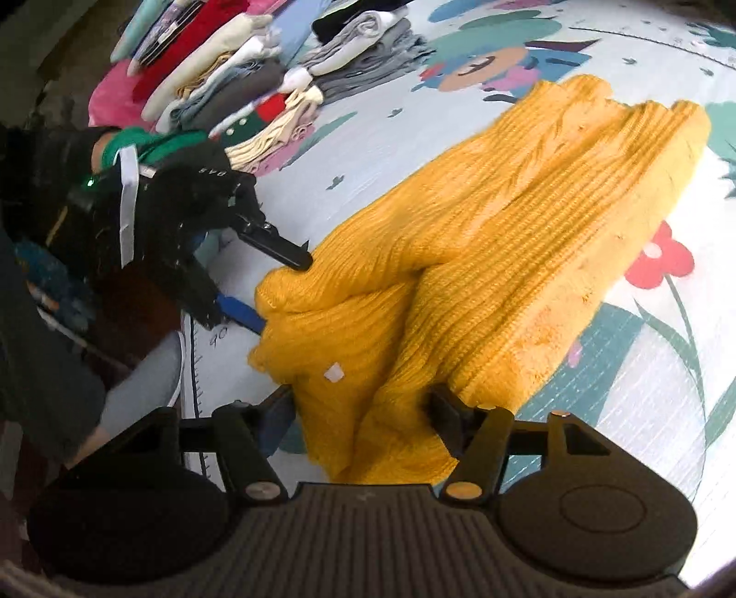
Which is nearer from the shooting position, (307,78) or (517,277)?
(517,277)

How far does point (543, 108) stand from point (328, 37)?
50.1 centimetres

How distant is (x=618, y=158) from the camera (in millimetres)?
152

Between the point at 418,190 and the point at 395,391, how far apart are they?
0.443ft

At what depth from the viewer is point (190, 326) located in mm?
396

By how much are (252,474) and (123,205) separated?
0.236 meters

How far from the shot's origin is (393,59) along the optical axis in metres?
0.474

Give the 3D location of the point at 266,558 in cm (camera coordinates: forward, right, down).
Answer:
(3.8, -1.4, 3.5)

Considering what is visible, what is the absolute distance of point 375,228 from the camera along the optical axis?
0.220m

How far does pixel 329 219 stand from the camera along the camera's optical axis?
1.125 feet

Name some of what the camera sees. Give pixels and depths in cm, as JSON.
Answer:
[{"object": "printed play mat", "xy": [644, 391], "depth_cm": 12.3}, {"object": "mustard-yellow ribbed knit sweater", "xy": [483, 257], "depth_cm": 16.8}]

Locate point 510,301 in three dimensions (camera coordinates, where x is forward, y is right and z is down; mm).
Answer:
(146, 67, -5)

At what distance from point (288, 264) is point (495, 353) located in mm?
146

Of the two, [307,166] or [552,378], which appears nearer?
[552,378]

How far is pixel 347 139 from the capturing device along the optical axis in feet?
1.443

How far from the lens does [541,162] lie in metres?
0.182

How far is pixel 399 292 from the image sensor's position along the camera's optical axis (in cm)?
20.6

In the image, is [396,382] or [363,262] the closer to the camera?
[396,382]
